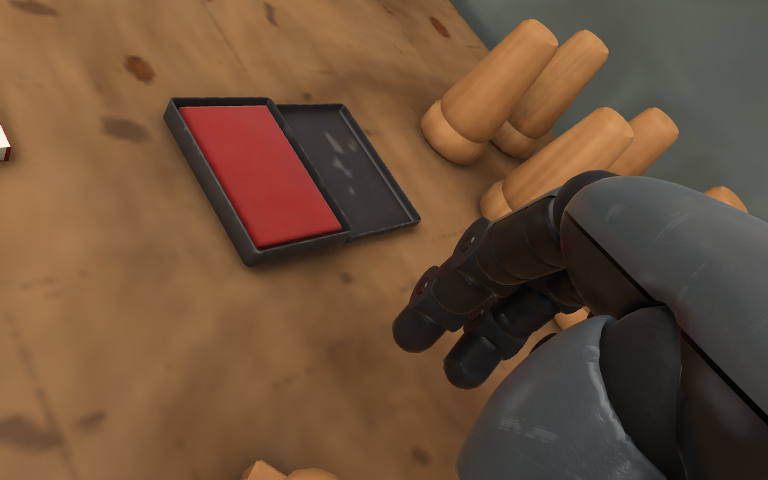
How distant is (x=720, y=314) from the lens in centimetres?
7.3

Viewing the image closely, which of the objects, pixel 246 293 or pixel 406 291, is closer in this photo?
pixel 246 293

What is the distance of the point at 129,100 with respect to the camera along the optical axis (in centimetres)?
35.2

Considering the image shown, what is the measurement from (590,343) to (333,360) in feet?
0.820

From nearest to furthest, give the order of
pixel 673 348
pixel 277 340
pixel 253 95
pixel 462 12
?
1. pixel 673 348
2. pixel 277 340
3. pixel 253 95
4. pixel 462 12

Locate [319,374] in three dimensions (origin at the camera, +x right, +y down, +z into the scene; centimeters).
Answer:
(-3.3, 6.9, 31.4)

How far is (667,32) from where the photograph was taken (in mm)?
619

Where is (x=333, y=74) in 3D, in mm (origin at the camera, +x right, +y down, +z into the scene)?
(-40, -132, 489)

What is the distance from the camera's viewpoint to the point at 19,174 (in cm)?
28.7

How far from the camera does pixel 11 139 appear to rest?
29.5 centimetres

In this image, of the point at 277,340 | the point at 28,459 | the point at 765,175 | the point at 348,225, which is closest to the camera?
the point at 28,459

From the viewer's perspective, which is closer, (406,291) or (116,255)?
(116,255)

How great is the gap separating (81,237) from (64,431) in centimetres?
9.2

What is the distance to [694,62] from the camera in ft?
1.992

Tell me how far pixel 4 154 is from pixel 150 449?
0.152m

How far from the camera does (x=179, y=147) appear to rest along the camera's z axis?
0.349 meters

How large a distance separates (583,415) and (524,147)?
504 mm

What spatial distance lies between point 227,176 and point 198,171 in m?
0.016

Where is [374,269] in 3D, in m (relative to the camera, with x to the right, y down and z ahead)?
(-0.006, 0.018, 0.383)

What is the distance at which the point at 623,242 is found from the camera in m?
0.099

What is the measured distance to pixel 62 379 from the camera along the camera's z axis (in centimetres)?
24.5

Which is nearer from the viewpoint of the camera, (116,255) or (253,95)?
(116,255)

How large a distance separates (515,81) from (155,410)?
1.103 ft
